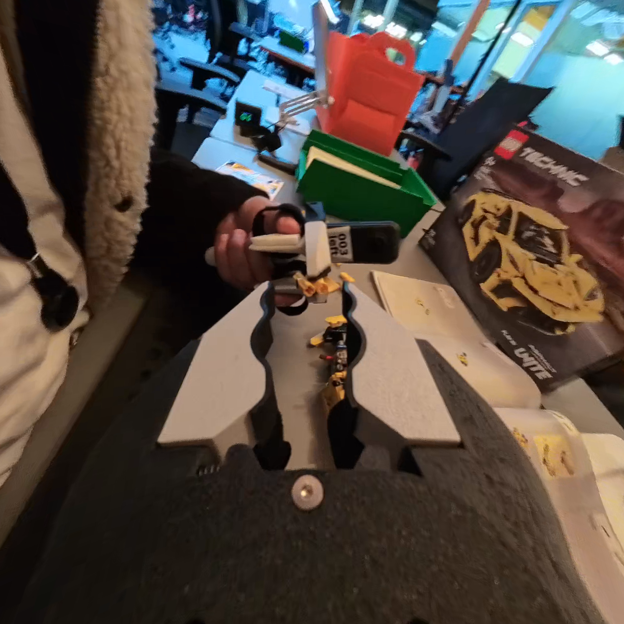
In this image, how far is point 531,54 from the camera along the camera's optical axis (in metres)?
4.215

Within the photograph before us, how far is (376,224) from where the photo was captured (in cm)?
27.5

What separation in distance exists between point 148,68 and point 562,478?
0.531m

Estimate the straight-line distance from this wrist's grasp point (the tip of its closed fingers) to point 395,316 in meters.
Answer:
0.298

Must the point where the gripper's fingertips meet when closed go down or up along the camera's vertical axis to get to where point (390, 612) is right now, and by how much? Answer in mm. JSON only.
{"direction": "down", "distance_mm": 58}

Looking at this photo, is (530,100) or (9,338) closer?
(9,338)

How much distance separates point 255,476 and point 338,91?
1134 mm

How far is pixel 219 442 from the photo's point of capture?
63 millimetres

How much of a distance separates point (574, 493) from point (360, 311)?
38.2cm

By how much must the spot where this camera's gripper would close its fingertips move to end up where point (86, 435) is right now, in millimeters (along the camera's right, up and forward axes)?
(-153, -100, 27)

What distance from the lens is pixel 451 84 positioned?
285.2 cm

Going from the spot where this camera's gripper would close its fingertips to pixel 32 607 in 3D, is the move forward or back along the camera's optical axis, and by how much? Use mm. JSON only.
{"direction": "back", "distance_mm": 112}

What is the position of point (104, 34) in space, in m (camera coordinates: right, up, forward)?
(-0.114, 0.152, 0.144)

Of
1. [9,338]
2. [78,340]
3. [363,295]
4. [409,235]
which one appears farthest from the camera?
[409,235]

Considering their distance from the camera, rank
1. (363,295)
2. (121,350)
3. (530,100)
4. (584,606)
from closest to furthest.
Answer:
1. (584,606)
2. (363,295)
3. (121,350)
4. (530,100)

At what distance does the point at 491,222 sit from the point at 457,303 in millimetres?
159

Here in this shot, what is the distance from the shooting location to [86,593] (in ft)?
0.127

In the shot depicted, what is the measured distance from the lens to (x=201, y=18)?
3.722m

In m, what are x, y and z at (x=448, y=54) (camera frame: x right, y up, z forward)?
(2.180, 4.114, 4.176)

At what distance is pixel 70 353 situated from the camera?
0.767 feet

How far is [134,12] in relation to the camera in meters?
0.151

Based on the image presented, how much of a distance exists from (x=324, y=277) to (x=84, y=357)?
23.4 cm

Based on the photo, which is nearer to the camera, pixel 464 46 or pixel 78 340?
pixel 78 340

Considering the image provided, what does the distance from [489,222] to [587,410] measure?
349mm

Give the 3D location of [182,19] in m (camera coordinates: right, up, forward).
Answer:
(-1.814, 4.084, 3.657)

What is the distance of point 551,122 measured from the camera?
3.830 metres

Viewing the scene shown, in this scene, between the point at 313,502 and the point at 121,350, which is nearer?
the point at 313,502
